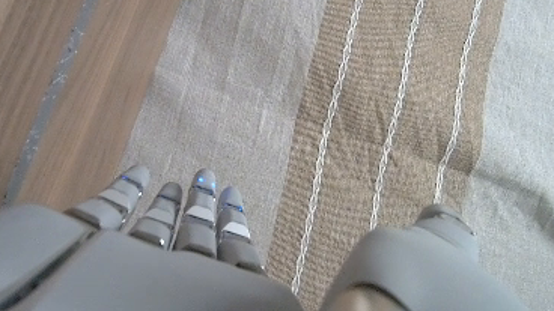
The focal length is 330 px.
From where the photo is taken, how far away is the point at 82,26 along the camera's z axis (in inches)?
9.62

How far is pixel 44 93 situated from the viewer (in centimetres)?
22.1

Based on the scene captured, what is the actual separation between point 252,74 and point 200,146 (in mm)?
137

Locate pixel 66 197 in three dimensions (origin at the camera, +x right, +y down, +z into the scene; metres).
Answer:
(-0.211, 0.039, 0.316)

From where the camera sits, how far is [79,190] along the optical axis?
341 millimetres

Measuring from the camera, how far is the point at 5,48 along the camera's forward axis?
170 mm

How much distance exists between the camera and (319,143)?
557mm

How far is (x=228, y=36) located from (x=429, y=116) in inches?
14.15

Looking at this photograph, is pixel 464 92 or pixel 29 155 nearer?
pixel 29 155

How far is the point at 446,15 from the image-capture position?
633 mm

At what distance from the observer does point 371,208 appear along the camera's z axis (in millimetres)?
564

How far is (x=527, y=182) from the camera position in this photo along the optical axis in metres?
0.622

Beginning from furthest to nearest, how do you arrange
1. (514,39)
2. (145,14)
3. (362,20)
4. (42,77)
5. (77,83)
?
(514,39) → (362,20) → (145,14) → (77,83) → (42,77)

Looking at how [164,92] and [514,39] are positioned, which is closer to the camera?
[164,92]

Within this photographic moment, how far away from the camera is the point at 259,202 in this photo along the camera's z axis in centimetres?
51.9

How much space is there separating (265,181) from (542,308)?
21.17 inches

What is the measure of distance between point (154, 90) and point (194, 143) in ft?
0.319

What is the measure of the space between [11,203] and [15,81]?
0.085 meters

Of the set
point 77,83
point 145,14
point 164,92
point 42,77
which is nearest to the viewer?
point 42,77

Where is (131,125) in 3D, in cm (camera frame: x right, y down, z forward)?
(-21.1, -4.0, 46.7)

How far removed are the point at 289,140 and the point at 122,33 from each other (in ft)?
0.958

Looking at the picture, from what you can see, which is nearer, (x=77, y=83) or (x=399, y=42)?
(x=77, y=83)

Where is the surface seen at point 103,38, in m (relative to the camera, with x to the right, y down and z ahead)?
(-0.154, -0.095, 0.287)
